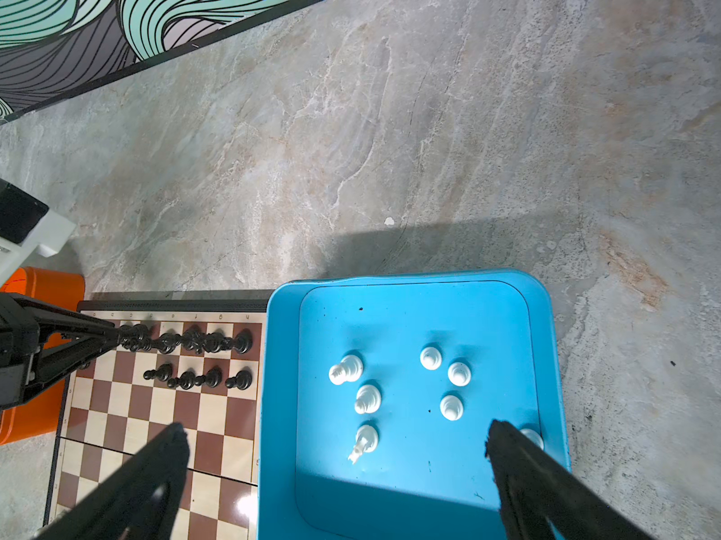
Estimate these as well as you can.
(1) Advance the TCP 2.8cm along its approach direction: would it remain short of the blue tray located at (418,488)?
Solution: yes
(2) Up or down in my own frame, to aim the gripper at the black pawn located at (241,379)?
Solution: Go down.
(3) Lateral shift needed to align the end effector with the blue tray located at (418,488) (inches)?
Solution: I'd say 2.5in right.
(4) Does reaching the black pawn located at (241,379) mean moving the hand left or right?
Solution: Left for the black pawn located at (241,379).
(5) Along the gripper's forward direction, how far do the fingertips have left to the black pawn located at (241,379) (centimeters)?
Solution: Close to 13.6cm.
